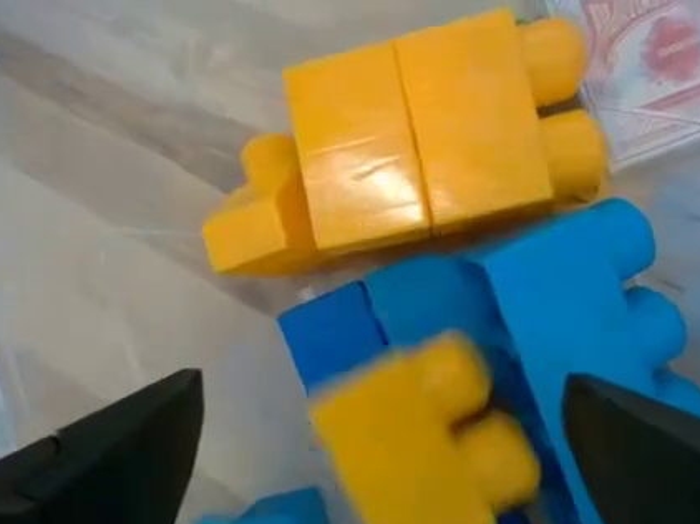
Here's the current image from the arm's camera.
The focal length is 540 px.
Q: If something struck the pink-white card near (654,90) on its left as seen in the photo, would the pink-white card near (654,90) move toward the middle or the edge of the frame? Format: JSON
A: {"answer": "the edge"}
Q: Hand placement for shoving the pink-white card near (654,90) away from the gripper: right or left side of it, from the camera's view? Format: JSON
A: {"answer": "left"}
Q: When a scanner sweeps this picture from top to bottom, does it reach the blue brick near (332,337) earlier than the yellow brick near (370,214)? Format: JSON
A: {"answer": "no"}
